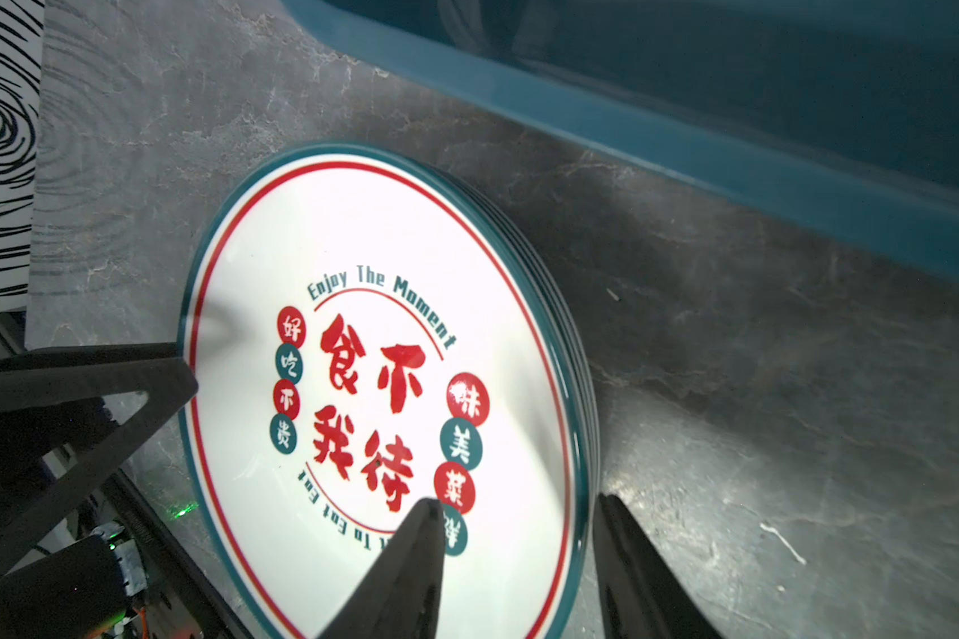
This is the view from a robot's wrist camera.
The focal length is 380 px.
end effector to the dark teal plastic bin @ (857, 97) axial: 5.3 cm
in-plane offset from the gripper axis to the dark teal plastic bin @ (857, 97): Right 9.5 cm, up 8.7 cm
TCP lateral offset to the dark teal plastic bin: Right 9.5 cm
